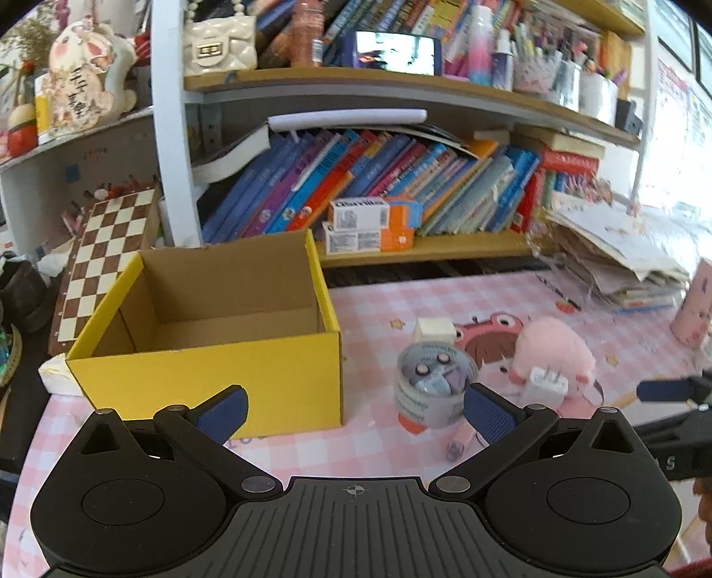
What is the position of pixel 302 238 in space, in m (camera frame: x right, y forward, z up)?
(-0.069, 0.410, 0.085)

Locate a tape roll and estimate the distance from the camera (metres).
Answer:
(434, 391), 0.301 metres

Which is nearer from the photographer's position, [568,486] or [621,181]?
[568,486]

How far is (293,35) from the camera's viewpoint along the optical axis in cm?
33.9

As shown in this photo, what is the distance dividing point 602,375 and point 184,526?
0.480 metres

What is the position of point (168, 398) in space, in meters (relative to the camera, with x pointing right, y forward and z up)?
(-0.158, 0.239, -0.077)

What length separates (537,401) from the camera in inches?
11.53

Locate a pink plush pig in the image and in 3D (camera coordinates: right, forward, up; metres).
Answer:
(554,355), at (0.213, 0.311, -0.053)

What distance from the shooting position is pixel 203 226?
0.506 metres

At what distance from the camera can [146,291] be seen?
0.381 metres

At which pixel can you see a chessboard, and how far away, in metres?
[103,258], 0.374 metres

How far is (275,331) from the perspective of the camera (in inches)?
16.86

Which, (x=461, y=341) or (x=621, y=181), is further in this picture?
(x=621, y=181)

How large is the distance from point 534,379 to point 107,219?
0.619 meters

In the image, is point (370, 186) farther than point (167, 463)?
Yes

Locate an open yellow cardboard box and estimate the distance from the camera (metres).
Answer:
(213,382), 0.240 metres

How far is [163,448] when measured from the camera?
80 millimetres

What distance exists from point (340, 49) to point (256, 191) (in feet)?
0.875

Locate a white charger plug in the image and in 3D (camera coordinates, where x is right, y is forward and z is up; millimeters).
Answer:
(546, 384), at (187, 284, -77)

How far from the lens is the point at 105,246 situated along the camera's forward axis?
1.253 feet

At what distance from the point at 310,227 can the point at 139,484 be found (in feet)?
1.669

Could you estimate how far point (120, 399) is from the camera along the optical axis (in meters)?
0.229
